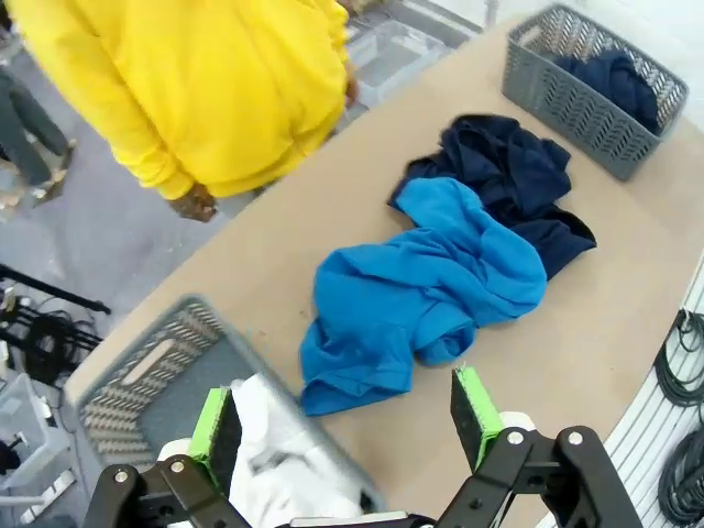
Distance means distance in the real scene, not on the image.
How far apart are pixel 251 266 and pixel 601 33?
73.7 cm

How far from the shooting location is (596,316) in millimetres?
463

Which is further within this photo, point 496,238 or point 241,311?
point 241,311

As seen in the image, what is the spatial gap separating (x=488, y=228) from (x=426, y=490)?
0.31 metres

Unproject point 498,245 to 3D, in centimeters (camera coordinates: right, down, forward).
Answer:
(16.7, -2.6, 42.9)

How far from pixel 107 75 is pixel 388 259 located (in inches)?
19.45

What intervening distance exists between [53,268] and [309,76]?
1839 mm

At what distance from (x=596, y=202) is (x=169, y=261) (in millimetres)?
1563

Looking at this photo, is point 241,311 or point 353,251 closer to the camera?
point 353,251

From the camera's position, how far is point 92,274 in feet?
5.31

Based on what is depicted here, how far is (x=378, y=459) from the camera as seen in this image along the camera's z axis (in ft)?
1.41

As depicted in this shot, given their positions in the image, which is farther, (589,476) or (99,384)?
(99,384)

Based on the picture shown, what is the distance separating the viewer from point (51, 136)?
5.721 feet

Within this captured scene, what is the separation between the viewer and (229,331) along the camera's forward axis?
1.248 ft

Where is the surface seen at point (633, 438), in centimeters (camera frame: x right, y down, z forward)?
(48.1, 28.9, 51.2)

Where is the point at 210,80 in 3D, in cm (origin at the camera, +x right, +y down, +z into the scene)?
(-20.9, -28.1, 52.5)

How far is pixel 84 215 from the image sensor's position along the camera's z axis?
1.77 meters

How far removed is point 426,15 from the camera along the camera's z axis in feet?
6.91

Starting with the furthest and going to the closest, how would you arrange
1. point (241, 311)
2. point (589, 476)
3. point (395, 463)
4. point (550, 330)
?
point (241, 311) → point (550, 330) → point (395, 463) → point (589, 476)

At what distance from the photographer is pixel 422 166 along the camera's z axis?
552 millimetres

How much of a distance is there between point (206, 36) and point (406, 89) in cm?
35.0

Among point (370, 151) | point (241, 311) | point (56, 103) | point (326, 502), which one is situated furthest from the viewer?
point (56, 103)

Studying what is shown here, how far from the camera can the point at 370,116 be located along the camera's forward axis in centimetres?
63.0
